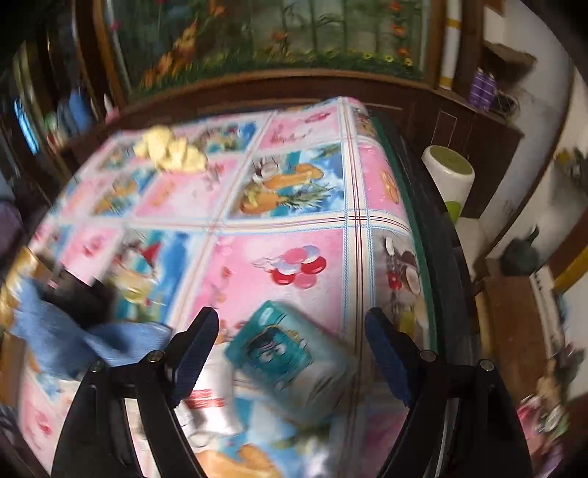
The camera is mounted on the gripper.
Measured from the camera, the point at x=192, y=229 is 23.2 centimetres away.
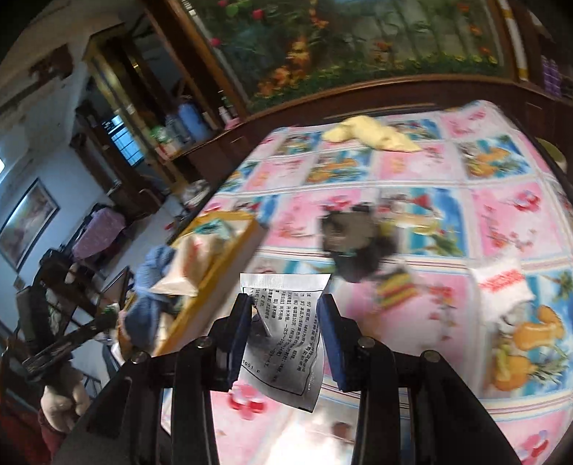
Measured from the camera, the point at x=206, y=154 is 157.9 centimetres away.
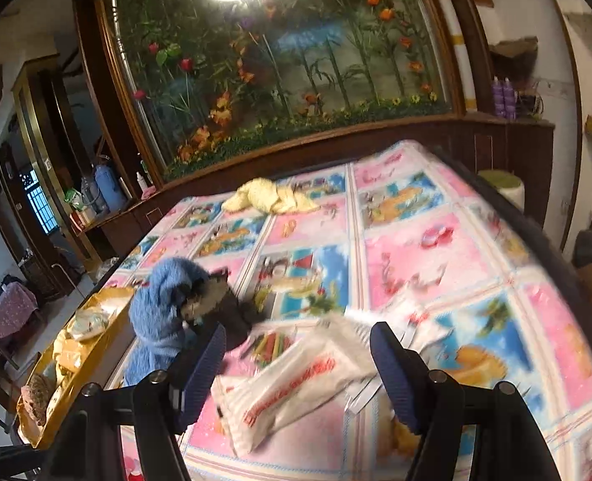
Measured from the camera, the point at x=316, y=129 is 122.0 centimetres away.
